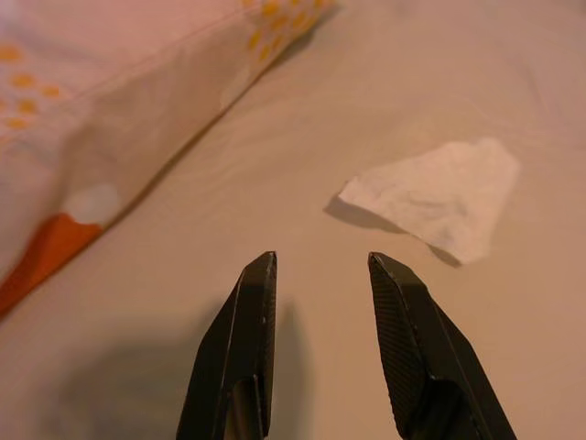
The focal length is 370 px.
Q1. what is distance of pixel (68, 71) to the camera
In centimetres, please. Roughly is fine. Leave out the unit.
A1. 16

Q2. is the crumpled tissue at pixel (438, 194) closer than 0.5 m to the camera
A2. yes

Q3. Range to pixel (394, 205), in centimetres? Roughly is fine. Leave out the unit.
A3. 22

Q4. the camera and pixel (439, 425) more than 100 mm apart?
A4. no

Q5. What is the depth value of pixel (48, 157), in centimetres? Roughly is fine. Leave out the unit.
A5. 16

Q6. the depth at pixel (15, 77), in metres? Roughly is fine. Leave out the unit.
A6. 0.15

